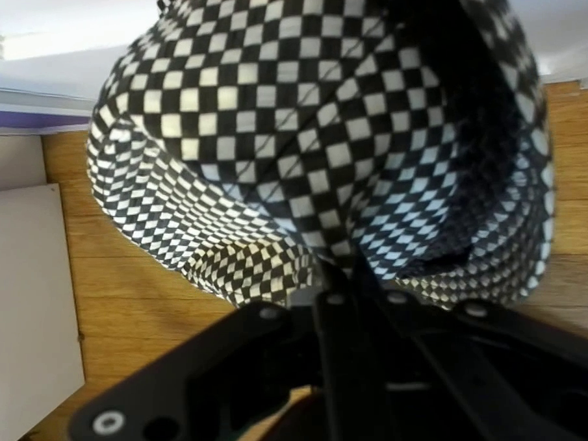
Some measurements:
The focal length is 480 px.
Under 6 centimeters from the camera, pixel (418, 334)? No
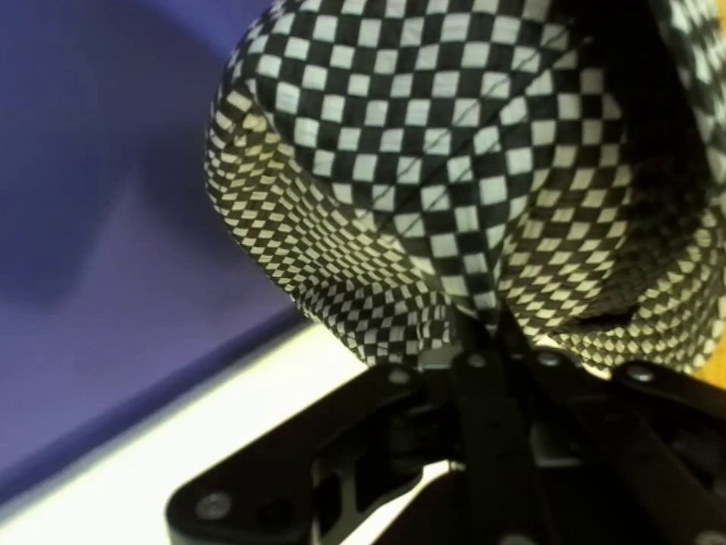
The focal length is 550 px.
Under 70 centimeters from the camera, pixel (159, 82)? Yes
